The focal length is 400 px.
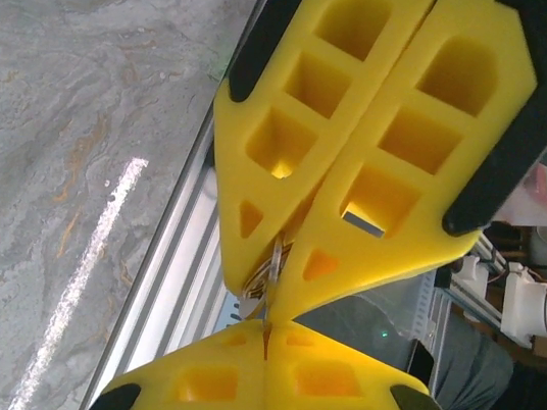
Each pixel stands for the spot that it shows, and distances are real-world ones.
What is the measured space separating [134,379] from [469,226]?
0.059 meters

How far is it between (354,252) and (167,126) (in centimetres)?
31.1

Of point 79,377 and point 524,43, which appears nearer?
point 524,43

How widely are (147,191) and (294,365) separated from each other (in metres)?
0.291

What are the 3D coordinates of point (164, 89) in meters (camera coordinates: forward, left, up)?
(0.349, 0.097, 0.103)

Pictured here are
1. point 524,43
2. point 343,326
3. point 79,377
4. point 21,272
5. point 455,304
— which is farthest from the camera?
point 455,304

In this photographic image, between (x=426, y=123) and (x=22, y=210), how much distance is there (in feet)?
0.939

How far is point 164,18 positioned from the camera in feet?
1.143

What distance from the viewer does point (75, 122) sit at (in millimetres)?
295

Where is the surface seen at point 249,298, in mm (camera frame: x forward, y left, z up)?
(79, 5, -18)

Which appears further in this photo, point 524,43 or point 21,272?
point 21,272

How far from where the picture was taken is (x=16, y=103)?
26.8cm

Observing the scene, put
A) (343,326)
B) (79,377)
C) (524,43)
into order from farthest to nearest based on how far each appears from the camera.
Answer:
(343,326), (79,377), (524,43)

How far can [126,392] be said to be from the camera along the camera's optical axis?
61 mm

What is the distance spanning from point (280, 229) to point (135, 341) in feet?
0.979

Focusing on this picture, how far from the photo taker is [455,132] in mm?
65

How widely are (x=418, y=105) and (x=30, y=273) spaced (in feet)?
0.958

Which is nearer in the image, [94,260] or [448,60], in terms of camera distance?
[448,60]

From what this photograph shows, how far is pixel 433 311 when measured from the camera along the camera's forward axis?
2.265 feet

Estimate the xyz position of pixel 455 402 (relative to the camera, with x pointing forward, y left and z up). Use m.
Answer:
(0.858, -0.381, -0.414)

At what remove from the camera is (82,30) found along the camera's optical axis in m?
0.299

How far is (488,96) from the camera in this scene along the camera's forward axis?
0.066m

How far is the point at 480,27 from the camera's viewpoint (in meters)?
0.065
